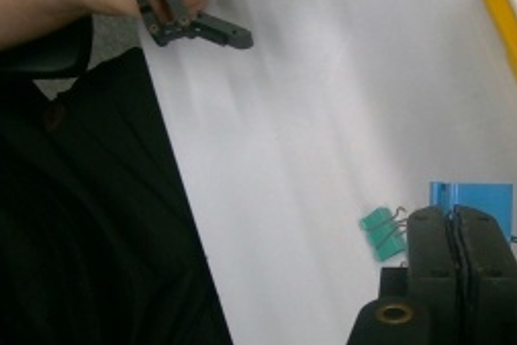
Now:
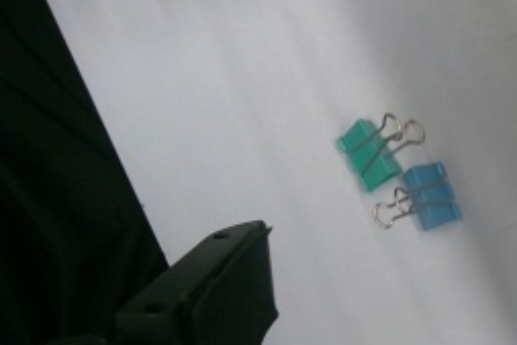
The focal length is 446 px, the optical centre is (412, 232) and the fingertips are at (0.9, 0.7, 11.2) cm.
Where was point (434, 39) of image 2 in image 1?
[440, 151]
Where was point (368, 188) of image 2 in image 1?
[381, 259]
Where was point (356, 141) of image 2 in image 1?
[375, 223]
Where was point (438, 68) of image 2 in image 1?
[441, 173]
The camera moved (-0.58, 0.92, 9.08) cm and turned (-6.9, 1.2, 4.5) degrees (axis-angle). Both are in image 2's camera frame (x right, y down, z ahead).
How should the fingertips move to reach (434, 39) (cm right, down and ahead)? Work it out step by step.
In image 1: (440, 151)
Lens distortion: small
Without the rotation = (440, 151) rotated by (6.9, -1.2, -4.5) degrees = (423, 92)
Disparity in y = 92 - 39 = 53 px
Pixels from centre = 92 - 232 = -140 px
Depth = (focal length * move down - pixels from centre * move ahead) / disparity = (446 * 0.92 - (-140) * 9.08) / 53 = (410.32 - (-1271.2)) / 53 = 1681.52 / 53 = 31.7 cm
Right of the camera = (x - centre x) * depth / focal length = (434 - 412) * 31.7 / 446 = 1.6 cm
Down from the camera = (y - centre y) * depth / focal length = (39 - 232) * 31.7 / 446 = -13.7 cm
Offset = (right, down, depth) - fingertips = (1.6, -13.7, 31.7) - (0.9, 0.7, 11.2) = (0.7, -14.4, 20.5) cm
Between the fingers? no
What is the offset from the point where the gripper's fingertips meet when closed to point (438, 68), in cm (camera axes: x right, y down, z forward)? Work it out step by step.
In image 1: (441, 173)
Lens distortion: small
Without the rotation = (441, 173) rotated by (6.9, -1.2, -4.5) degrees = (425, 116)
Disparity in y = 116 - 68 = 48 px
Pixels from centre = 116 - 232 = -116 px
Depth = (focal length * move down - pixels from centre * move ahead) / disparity = (446 * 0.92 - (-116) * 9.08) / 48 = (410.32 - (-1053.28)) / 48 = 1463.6 / 48 = 30.5 cm
Right of the camera = (x - centre x) * depth / focal length = (438 - 412) * 30.5 / 446 = 1.8 cm
Down from the camera = (y - centre y) * depth / focal length = (68 - 232) * 30.5 / 446 = -11.2 cm
Offset = (right, down, depth) - fingertips = (1.8, -11.2, 30.5) - (0.9, 0.7, 11.2) = (0.9, -11.9, 19.3) cm
Between the fingers? no
